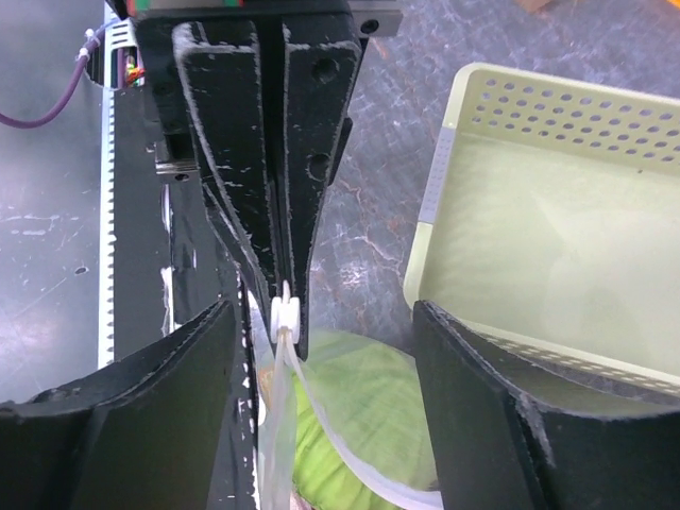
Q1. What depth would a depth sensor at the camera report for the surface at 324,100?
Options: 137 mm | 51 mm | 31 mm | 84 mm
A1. 137 mm

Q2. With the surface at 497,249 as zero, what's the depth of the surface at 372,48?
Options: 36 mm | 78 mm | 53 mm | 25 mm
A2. 78 mm

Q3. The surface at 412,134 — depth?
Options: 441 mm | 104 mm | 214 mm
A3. 441 mm

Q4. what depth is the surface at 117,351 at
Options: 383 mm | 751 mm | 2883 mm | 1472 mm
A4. 383 mm

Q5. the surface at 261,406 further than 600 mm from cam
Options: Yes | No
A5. No

